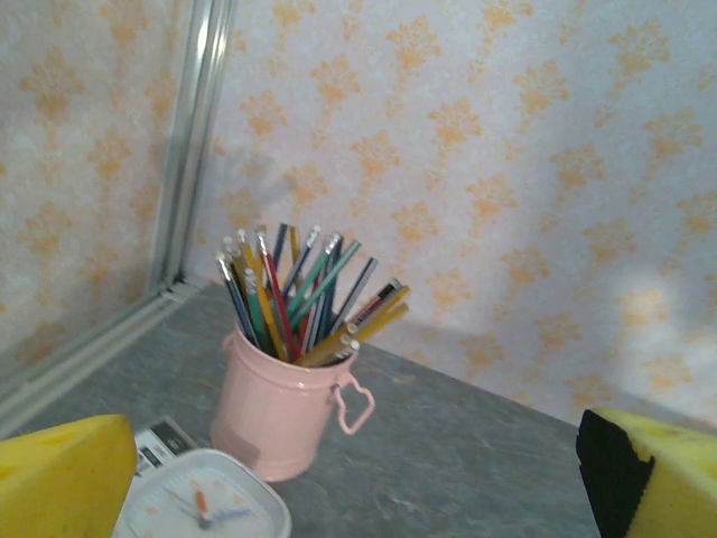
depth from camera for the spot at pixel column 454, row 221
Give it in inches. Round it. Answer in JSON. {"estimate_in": 21}
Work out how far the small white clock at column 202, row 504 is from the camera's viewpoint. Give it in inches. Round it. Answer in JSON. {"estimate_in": 11}
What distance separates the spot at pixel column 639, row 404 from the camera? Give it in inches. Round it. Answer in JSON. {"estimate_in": 22}
